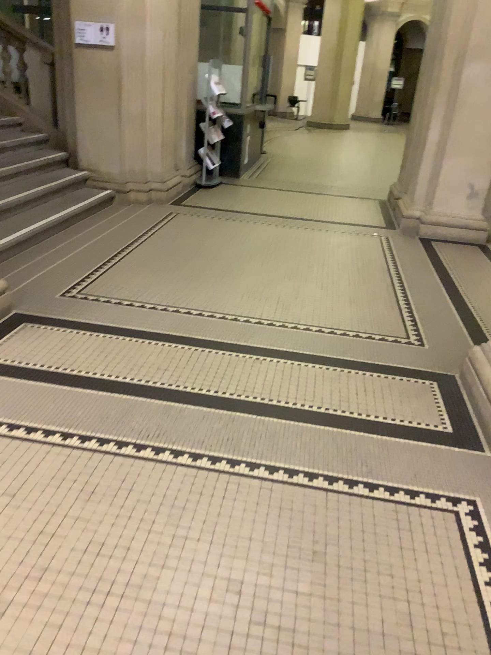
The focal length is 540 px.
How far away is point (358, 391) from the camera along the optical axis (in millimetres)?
2844

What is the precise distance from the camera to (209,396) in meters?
2.68

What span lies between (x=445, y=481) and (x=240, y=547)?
3.07 ft

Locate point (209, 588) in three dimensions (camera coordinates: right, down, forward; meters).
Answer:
(-0.11, 0.84, 1.69)

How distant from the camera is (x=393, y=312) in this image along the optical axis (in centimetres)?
391

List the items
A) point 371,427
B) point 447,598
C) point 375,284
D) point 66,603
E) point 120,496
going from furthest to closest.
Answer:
point 375,284, point 371,427, point 120,496, point 447,598, point 66,603

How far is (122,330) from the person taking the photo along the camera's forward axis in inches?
129

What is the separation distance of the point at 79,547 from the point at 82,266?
110 inches

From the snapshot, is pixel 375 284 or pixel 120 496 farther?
pixel 375 284

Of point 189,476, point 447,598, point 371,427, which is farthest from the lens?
point 371,427

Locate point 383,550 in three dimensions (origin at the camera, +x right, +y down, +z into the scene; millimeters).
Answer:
(482, 796, 1877)

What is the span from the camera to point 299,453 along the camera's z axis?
92.3 inches

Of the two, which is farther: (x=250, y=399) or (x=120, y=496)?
(x=250, y=399)

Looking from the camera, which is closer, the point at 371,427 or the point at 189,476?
the point at 189,476

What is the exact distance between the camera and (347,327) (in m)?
3.58

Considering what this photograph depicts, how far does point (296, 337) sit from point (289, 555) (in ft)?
5.56

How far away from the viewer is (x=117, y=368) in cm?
285

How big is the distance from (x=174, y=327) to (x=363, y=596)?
202 cm

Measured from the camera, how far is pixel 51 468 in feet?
6.95

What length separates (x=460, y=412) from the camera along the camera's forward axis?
8.99 feet

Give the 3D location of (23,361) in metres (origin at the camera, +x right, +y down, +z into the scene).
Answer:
(-1.17, 0.21, 2.86)

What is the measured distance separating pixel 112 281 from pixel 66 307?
1.80 feet

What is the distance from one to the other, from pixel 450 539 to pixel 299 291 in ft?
7.89
